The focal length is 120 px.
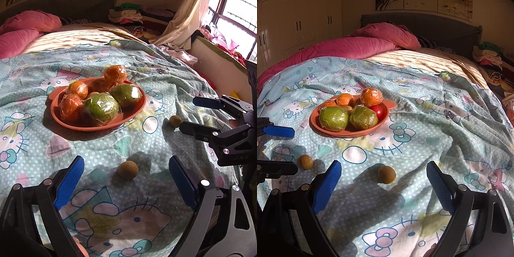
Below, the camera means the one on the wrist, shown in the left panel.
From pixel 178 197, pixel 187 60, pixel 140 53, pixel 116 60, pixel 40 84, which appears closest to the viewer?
pixel 178 197

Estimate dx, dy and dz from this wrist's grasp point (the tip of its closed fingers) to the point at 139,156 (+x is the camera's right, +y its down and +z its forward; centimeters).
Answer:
(1.8, 0.5, 2.8)

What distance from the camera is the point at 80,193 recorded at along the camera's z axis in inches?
4.43

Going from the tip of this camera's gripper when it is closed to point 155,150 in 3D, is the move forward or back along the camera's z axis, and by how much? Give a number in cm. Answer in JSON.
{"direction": "forward", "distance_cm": 3.8}

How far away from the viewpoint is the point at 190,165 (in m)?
0.15

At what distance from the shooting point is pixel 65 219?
0.09 m

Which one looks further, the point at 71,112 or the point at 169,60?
the point at 169,60

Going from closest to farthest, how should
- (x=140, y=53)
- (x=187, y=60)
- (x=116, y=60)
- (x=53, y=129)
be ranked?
(x=53, y=129)
(x=116, y=60)
(x=140, y=53)
(x=187, y=60)

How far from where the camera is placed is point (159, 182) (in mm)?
139

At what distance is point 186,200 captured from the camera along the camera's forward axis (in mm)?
64

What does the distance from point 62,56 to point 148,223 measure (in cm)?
44.0

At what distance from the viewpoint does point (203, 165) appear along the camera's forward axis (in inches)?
6.23

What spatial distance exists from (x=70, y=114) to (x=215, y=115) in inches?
13.21

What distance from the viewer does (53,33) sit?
1.852ft

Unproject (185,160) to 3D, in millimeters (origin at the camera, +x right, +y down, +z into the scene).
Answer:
(82, 46, 158)

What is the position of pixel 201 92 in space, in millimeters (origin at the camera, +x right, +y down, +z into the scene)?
(236, -113, 327)

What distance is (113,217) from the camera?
0.10 m

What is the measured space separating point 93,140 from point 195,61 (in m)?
1.46

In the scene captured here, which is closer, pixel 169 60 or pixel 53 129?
pixel 53 129

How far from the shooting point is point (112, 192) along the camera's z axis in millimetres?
123

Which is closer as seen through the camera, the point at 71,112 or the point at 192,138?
the point at 71,112

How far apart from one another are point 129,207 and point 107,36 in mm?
784

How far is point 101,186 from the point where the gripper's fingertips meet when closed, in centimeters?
4.3

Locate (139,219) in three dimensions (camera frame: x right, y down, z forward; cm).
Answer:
(1.3, 10.1, 10.7)

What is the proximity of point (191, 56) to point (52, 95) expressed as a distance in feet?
4.97

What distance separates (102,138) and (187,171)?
111 millimetres

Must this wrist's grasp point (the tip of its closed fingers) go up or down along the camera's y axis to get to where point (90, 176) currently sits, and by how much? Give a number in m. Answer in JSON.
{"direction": "down", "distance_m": 0.022}
